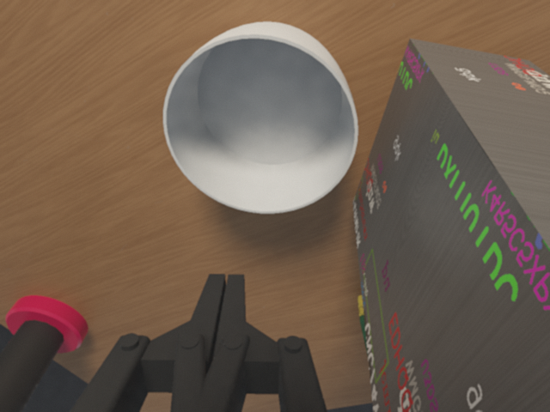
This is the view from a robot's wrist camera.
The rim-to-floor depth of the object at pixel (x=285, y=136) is 5.3 centimetres.
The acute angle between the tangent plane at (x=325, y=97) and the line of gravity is 90°.
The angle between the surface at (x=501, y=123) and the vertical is 0°.
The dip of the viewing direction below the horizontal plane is 52°.
